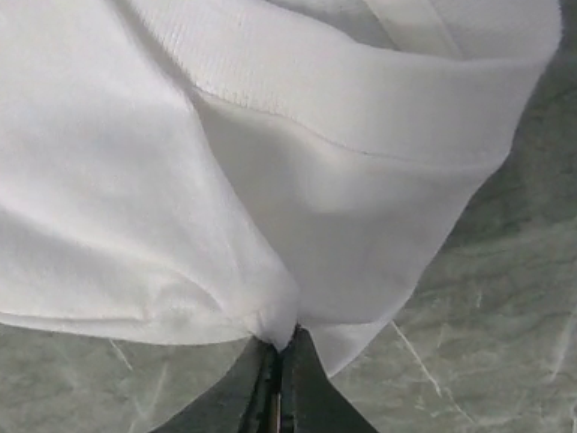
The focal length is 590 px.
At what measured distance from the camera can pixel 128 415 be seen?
0.754 feet

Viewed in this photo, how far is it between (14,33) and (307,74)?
0.060m

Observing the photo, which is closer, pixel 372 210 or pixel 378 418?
pixel 372 210

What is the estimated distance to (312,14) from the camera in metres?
0.113

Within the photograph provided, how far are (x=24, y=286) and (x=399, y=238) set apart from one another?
0.335 feet

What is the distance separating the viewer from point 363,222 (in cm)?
13.7

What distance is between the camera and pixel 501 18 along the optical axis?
0.106 meters

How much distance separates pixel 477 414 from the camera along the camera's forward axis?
19.1 centimetres

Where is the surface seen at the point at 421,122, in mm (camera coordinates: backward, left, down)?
(-119, -27, -19)

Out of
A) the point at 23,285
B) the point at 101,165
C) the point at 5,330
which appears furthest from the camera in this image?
the point at 5,330

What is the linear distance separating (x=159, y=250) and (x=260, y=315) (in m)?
0.030

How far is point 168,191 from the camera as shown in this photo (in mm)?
138

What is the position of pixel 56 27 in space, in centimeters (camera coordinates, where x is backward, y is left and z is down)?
(-12.0, 4.6, -3.7)

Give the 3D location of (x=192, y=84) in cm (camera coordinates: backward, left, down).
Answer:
(-12.4, 2.0, -2.7)

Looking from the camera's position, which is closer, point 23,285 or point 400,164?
point 400,164

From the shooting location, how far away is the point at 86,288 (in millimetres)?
160

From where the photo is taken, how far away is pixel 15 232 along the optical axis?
6.04 inches

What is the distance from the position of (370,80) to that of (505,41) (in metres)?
0.025

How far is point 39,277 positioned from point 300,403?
9.8 cm

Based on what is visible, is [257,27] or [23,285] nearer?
[257,27]

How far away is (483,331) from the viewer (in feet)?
0.536

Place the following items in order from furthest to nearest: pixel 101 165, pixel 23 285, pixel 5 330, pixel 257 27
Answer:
pixel 5 330 → pixel 23 285 → pixel 101 165 → pixel 257 27
